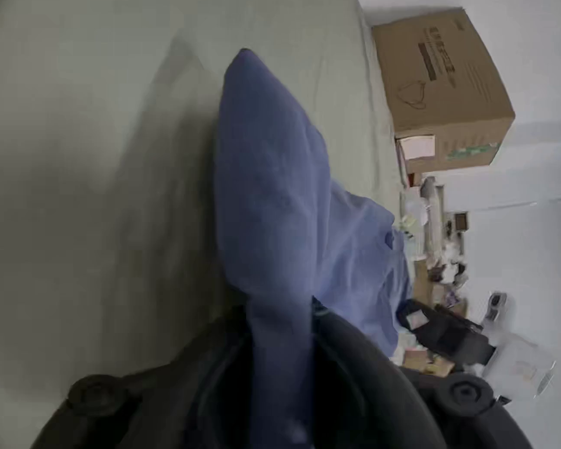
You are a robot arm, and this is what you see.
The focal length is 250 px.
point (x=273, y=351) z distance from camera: 77 millimetres
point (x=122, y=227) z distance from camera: 79 millimetres
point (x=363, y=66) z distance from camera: 471 millimetres
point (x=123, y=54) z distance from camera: 71 millimetres
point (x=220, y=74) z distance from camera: 118 millimetres
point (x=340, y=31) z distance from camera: 343 millimetres
